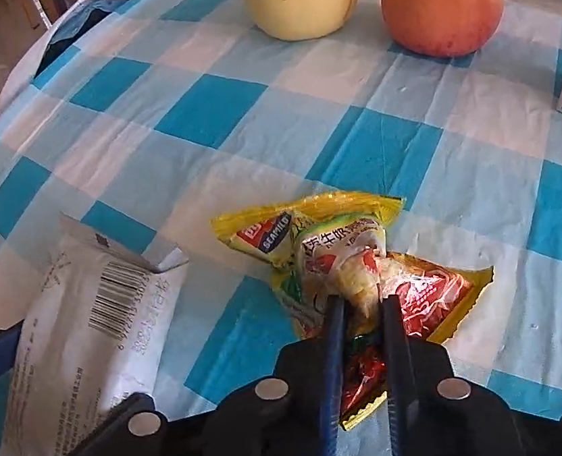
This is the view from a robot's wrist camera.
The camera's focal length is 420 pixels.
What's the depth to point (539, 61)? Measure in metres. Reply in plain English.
I'd estimate 0.217 m.

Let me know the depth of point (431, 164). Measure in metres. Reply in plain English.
The depth is 0.194 m.

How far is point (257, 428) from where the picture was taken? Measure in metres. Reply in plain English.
It's about 0.069 m away.

